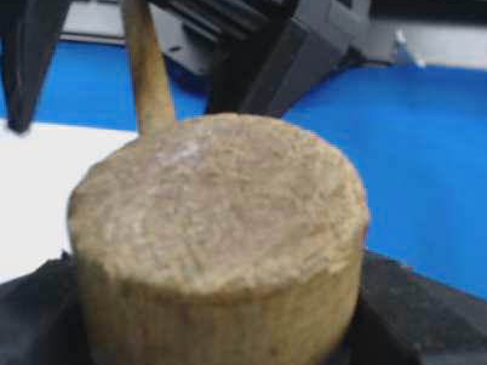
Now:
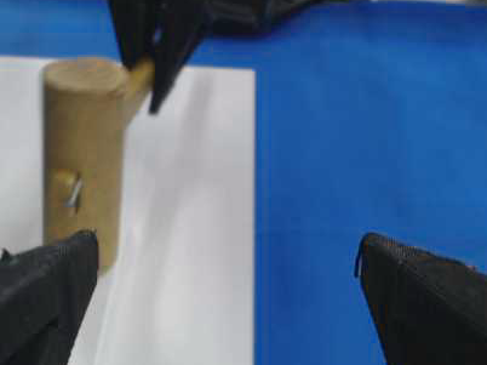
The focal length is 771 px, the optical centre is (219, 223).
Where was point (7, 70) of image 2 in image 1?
[1, 135]
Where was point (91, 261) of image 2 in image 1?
on the gripper
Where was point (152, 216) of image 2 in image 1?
hidden
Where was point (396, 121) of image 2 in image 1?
[445, 217]
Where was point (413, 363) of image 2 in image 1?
on the gripper
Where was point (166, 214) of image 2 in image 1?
hidden
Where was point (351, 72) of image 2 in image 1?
[393, 151]
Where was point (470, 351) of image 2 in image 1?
on the gripper
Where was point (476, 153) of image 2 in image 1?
out of view
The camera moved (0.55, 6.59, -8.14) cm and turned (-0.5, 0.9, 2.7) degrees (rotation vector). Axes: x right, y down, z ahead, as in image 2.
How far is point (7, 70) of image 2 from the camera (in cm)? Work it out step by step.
Same point in image 1: (1, 135)
Lens distortion: small
Corrected for the turn = (1, 135) rotated by (0.5, -0.9, -2.7) degrees = (-16, 138)
Disparity in y = 138 − 70 = 68 px
Pixels from centre = 138 − 223 = -85 px
Depth = (focal length × move down − pixels from centre × move ahead) / disparity = (771 × 6.59 − (-85) × (-8.14)) / 68 = (5080.89 − 691.9) / 68 = 4388.99 / 68 = 64.5 cm
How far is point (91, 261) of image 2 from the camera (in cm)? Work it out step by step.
Same point in image 1: it moves with the camera, so can't triangulate
Depth by eye ≈ 16.3 cm
